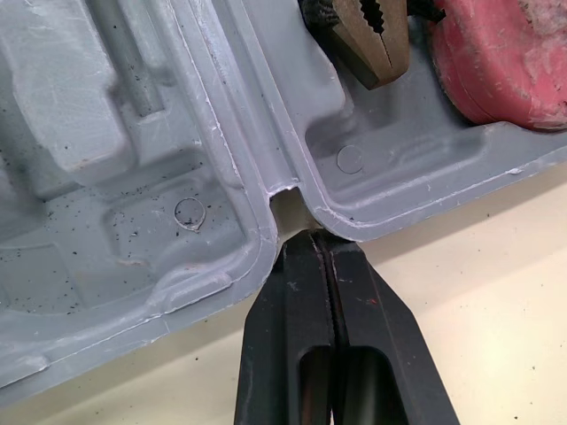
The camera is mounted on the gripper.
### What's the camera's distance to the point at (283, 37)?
8.3 cm

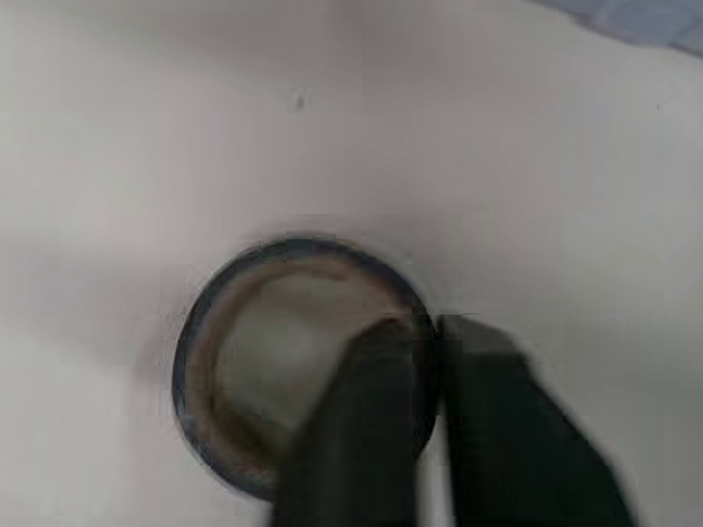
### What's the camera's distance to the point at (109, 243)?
10.6 cm

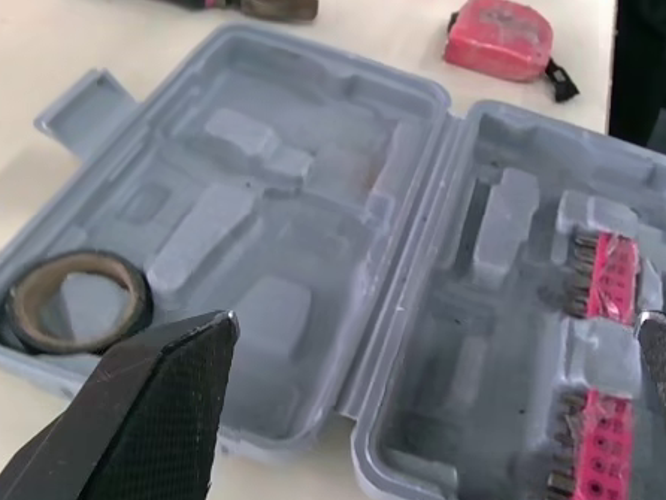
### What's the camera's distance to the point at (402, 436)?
18.0 cm

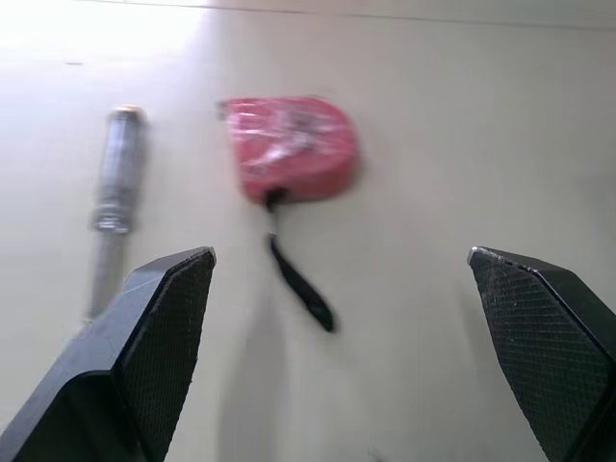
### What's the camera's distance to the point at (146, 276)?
7.4 cm

